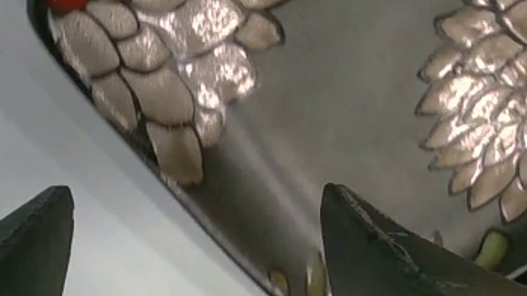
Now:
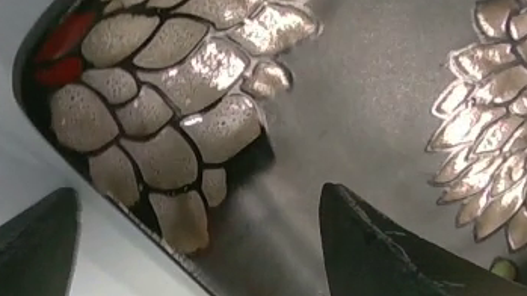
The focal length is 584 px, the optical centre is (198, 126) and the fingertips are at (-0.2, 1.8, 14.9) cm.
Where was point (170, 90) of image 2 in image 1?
[167, 32]
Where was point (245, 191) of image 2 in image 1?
[239, 136]
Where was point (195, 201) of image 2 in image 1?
[190, 138]
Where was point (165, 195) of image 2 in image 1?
[161, 127]
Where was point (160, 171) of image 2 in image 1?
[157, 105]
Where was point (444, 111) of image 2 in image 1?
[432, 76]
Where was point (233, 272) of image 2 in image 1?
[226, 212]
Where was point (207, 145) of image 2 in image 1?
[202, 89]
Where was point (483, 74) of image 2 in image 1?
[470, 42]
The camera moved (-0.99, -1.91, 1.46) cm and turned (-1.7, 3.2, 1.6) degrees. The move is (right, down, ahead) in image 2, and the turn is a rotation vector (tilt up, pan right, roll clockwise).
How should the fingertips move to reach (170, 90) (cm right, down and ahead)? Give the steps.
In image 1: (167, 32)
Lens distortion: small
Without the rotation = (167, 32) rotated by (1.7, -3.2, -1.6) degrees = (131, 15)
Shift in y = 15 - 90 = -75 px
Pixels from centre = 15 - 126 = -111 px
Depth = (focal length * move down - pixels from centre * move ahead) / shift = (584 * (-1.91) - (-111) * 1.46) / (-75) = (-1115.44 - (-162.06)) / (-75) = -953.38 / (-75) = 12.7 cm
Right of the camera = (x - centre x) * depth / focal length = (170 - 198) * 12.7 / 584 = -0.6 cm
Down from the camera = (y - centre y) * depth / focal length = (90 - 126) * 12.7 / 584 = -0.8 cm
From the fingertips = (right, down, depth) - fingertips = (-0.6, -0.8, 12.7) - (-0.2, 1.8, 14.9) = (-0.4, -2.6, -2.2) cm
Between the fingers? no
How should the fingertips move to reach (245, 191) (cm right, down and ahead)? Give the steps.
In image 1: (239, 136)
Lens distortion: small
Without the rotation = (239, 136) rotated by (1.7, -3.2, -1.6) degrees = (206, 118)
Shift in y = 118 - 191 = -73 px
Pixels from centre = 118 - 126 = -8 px
Depth = (focal length * move down - pixels from centre * move ahead) / shift = (584 * (-1.91) - (-8) * 1.46) / (-73) = (-1115.44 - (-11.68)) / (-73) = -1103.76 / (-73) = 15.1 cm
Right of the camera = (x - centre x) * depth / focal length = (245 - 198) * 15.1 / 584 = 1.2 cm
Down from the camera = (y - centre y) * depth / focal length = (191 - 126) * 15.1 / 584 = 1.7 cm
From the fingertips = (right, down, depth) - fingertips = (1.2, 1.7, 15.1) - (-0.2, 1.8, 14.9) = (1.4, -0.1, 0.2) cm
Between the fingers? yes
